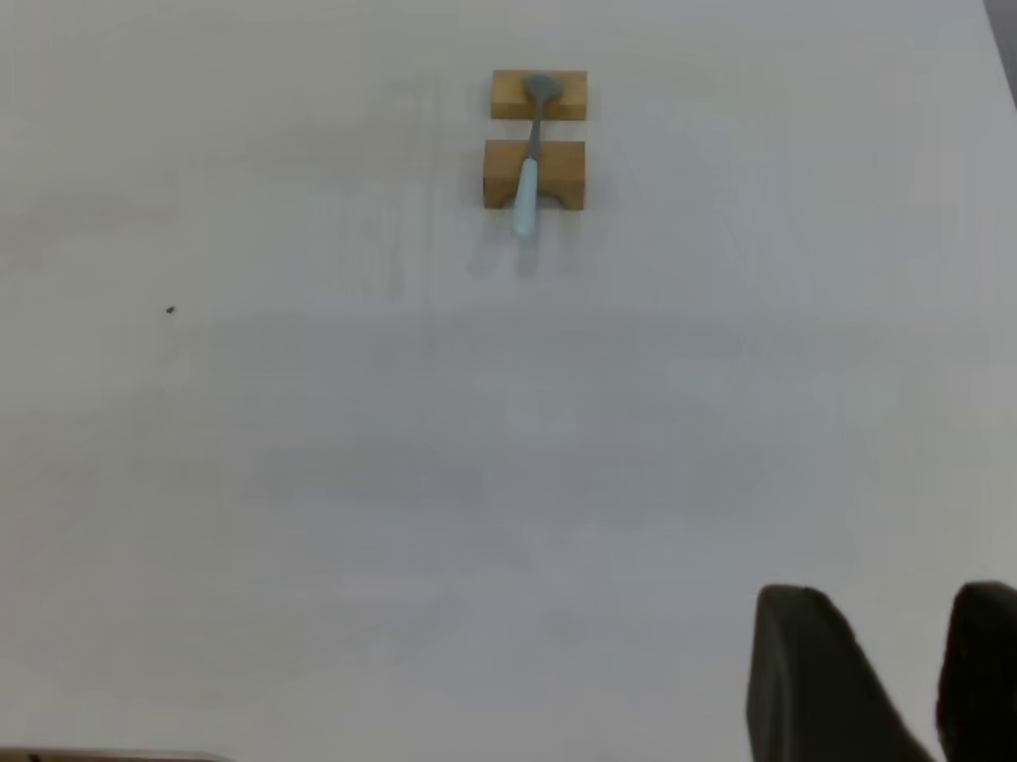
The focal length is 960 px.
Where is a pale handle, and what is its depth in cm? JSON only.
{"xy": [525, 221], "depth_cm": 56.0}
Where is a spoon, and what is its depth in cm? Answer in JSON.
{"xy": [542, 88], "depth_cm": 62.6}
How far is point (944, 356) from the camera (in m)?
0.536
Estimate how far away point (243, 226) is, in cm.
58.9
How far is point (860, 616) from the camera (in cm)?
46.5
